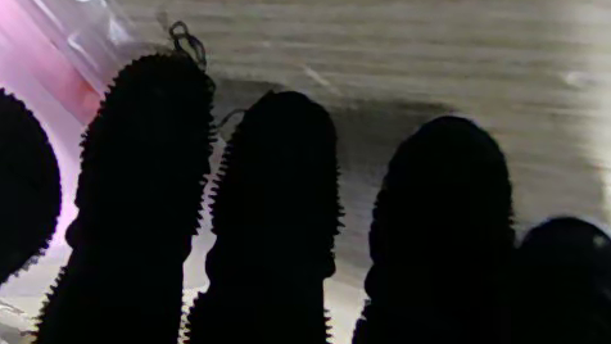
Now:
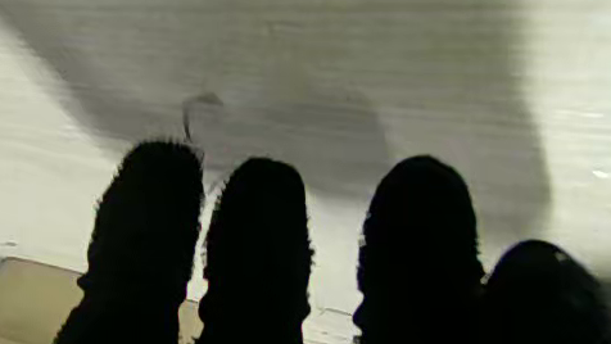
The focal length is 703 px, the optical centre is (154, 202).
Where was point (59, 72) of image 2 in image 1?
hidden
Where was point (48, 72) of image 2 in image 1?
hidden
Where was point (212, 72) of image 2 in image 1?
hidden
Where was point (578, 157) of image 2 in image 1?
out of view
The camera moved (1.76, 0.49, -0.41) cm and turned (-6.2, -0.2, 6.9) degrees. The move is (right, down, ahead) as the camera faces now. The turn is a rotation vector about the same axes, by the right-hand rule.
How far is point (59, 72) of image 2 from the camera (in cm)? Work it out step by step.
Same point in image 1: hidden, so can't triangulate
Estimated depth ≈ 14.3 cm
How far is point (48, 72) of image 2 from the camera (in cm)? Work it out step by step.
Same point in image 1: hidden, so can't triangulate
Estimated depth ≈ 14.5 cm
